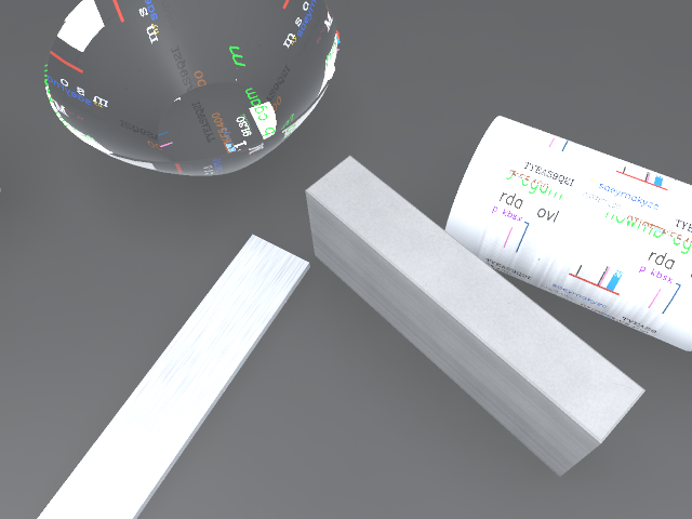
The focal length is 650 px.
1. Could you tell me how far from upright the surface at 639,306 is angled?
13°
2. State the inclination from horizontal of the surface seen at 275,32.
56°
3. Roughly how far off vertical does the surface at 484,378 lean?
0°
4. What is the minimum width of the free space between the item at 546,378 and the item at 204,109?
1.0 inches
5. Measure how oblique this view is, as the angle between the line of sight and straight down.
30°
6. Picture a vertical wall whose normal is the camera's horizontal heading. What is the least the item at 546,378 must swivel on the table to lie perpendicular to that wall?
41°
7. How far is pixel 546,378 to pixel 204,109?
8.8 inches
